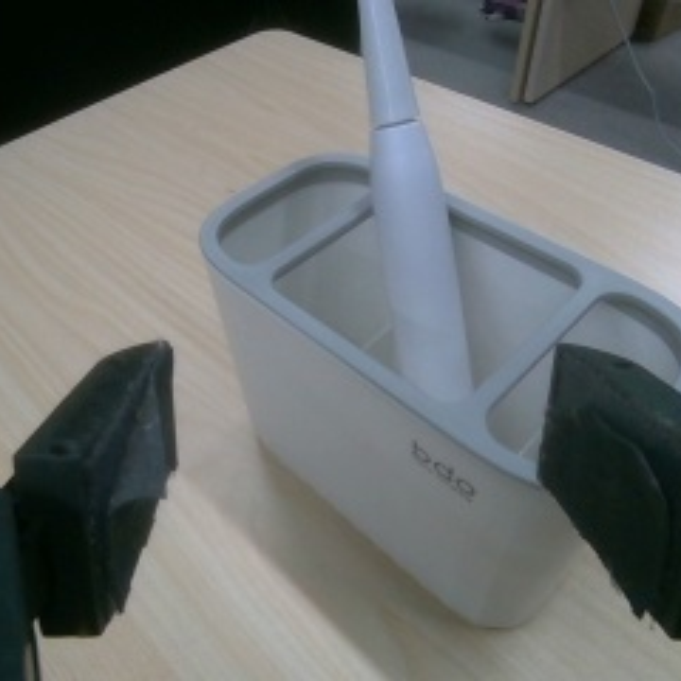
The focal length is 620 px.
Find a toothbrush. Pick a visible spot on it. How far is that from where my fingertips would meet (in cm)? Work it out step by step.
Where the fingertips would meet: at (351, 376), depth ≈ 11.2 cm
Toothbrush: at (407, 177), depth ≈ 19.1 cm
Ahead = object depth - fingertip depth = 19.1 - 11.2 = 7.9 cm
Right of the fingertips ≈ 2.4 cm
Down from the fingertips ≈ -5.7 cm
Total distance = √(ahead² + right² + down²) = √(7.9² + 2.4² + (-5.7)²) = 10.0 cm
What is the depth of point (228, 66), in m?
0.54
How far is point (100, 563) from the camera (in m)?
0.07
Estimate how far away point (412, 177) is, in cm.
19.1
